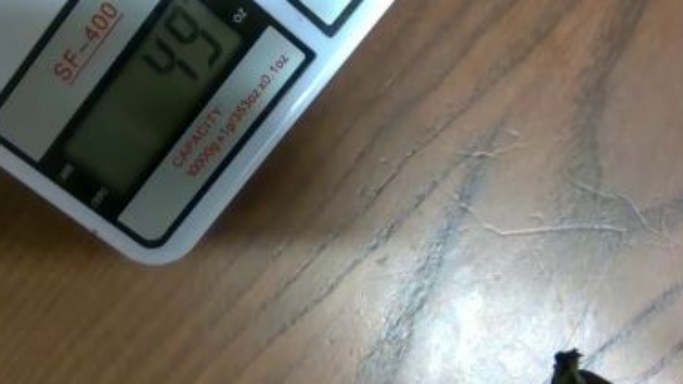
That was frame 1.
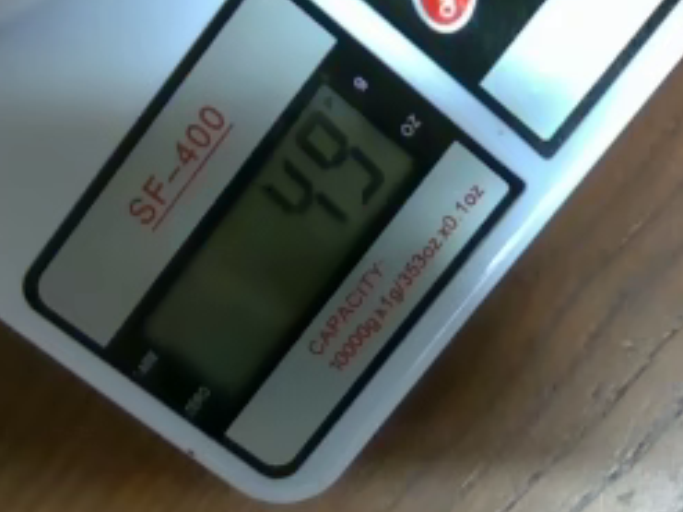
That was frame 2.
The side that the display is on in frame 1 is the left.
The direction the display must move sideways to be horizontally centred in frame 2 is right.
